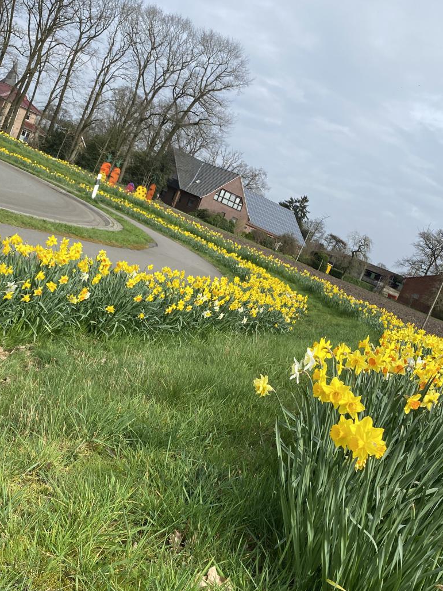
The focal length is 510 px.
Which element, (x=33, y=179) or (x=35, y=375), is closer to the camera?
(x=35, y=375)

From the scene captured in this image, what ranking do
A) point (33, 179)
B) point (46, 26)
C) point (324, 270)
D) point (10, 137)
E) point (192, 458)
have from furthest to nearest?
point (324, 270) → point (46, 26) → point (10, 137) → point (33, 179) → point (192, 458)

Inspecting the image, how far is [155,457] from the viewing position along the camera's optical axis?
8.59ft

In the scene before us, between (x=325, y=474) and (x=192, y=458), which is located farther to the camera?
(x=192, y=458)

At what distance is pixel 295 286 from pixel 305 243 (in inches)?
1423

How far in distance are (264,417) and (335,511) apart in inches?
72.2

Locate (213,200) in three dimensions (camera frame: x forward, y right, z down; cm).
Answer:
(5906, -86, -1059)

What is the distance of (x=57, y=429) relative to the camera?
8.78 feet

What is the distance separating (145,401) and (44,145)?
182 ft

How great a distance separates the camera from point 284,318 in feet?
32.0

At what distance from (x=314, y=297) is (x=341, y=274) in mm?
36373

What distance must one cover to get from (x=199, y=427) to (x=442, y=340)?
6.95 m

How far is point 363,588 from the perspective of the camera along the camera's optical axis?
5.57 ft

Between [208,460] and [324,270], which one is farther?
[324,270]

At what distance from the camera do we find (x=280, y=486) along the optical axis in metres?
2.24

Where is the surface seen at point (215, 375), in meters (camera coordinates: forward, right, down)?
(4.21, -0.05, 0.67)

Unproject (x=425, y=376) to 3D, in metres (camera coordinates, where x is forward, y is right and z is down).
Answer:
(3.20, 1.30, 0.52)

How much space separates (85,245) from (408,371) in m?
8.34

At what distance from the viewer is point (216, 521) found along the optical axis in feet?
7.11

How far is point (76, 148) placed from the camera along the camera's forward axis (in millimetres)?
48094

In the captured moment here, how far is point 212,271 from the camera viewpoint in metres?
15.1

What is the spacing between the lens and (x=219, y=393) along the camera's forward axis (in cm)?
385

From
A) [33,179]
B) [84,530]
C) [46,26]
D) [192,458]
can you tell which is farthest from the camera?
[46,26]
